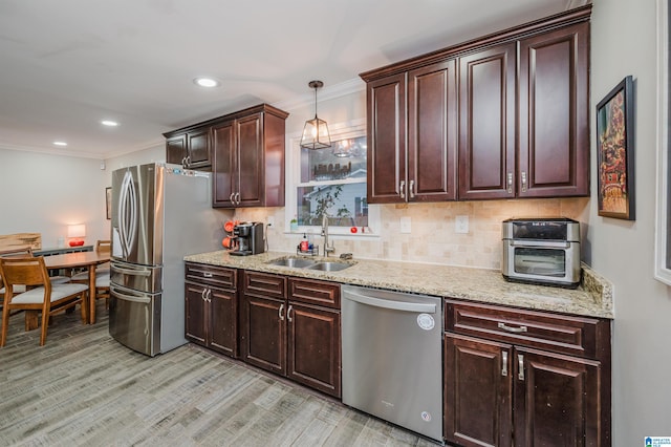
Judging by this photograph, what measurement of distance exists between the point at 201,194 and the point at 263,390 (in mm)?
2007

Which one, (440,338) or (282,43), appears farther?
(282,43)

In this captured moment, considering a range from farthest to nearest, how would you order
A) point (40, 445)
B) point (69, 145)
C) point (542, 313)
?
point (69, 145) → point (40, 445) → point (542, 313)

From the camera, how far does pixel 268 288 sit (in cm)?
230

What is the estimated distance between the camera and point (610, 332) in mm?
1275

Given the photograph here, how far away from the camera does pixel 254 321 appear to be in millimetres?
2404

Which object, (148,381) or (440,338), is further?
(148,381)

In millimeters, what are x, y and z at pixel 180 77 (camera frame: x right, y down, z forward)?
(-1299, -1229, 2434)

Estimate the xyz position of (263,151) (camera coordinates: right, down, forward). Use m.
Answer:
(-0.71, -0.71, 2.86)

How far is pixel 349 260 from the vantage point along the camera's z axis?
2.54 meters

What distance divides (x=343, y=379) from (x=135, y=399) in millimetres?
1529

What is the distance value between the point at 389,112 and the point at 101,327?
3993 mm

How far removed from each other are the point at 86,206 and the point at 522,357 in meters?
7.27

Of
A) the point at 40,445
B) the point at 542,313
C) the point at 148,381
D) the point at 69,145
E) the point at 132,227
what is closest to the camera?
the point at 542,313

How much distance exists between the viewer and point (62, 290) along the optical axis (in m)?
3.29

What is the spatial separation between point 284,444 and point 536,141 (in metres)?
2.27

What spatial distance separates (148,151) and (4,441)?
426 cm

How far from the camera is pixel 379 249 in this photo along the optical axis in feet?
8.45

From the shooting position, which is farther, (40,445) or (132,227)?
(132,227)

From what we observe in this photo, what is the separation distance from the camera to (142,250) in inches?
108

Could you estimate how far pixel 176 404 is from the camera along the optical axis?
6.71ft

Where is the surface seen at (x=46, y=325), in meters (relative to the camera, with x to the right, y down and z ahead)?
(-2.95, 1.05, 2.96)

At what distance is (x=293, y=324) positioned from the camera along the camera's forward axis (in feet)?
7.13
